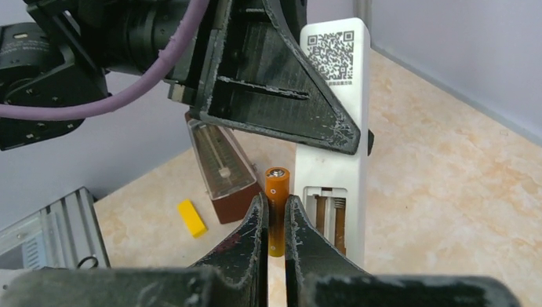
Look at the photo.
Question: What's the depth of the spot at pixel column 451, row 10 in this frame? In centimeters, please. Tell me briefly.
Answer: Somewhere near 60.0 cm.

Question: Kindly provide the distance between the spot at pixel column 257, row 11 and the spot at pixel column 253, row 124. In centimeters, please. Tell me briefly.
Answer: Looks like 5.9 cm.

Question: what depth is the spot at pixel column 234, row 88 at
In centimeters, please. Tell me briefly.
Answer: The spot at pixel column 234, row 88 sits about 18.4 cm away.

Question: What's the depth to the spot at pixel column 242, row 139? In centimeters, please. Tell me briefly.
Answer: Around 70.3 cm.

